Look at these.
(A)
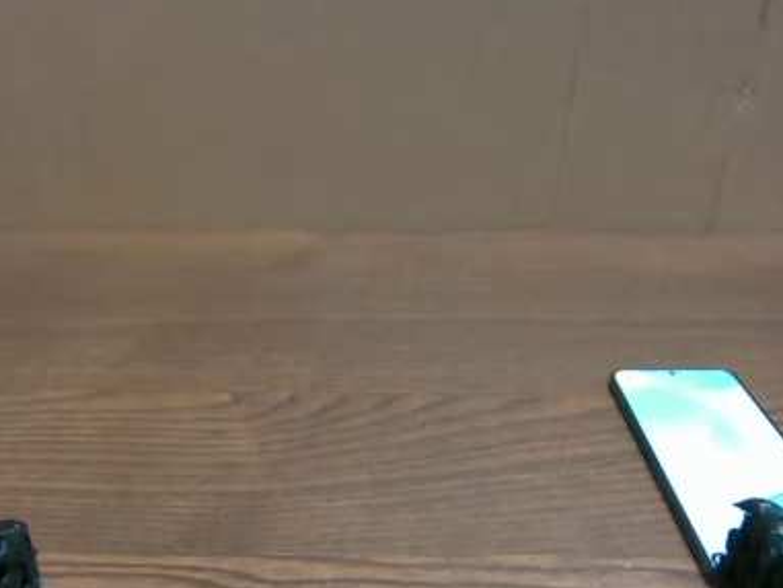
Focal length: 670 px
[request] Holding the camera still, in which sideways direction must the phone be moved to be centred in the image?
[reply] Left
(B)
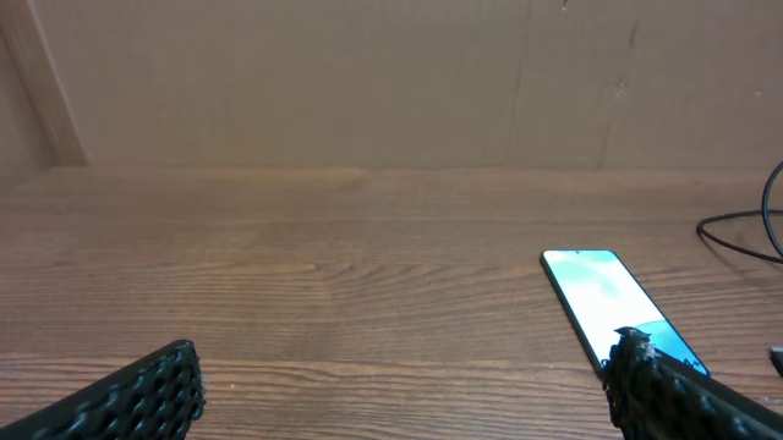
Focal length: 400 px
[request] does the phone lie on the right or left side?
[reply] Right
